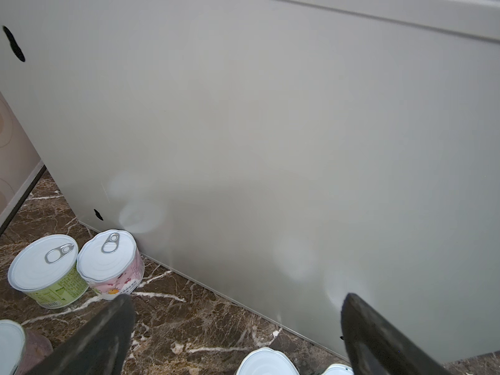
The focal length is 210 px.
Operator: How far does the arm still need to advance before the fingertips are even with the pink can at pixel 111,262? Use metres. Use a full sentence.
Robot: Looking down the gripper's axis, the fingertips are behind the pink can at pixel 111,262 by 0.156 m.
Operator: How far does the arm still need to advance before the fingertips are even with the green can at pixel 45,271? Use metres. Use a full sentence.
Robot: Looking down the gripper's axis, the fingertips are behind the green can at pixel 45,271 by 0.140 m.
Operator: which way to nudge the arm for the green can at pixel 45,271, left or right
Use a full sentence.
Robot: For alignment with the green can at pixel 45,271, the direction of travel is left.
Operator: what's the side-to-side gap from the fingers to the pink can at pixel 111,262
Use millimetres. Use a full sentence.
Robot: Measured sideways from the fingers, the position of the pink can at pixel 111,262 is 169 mm to the left.
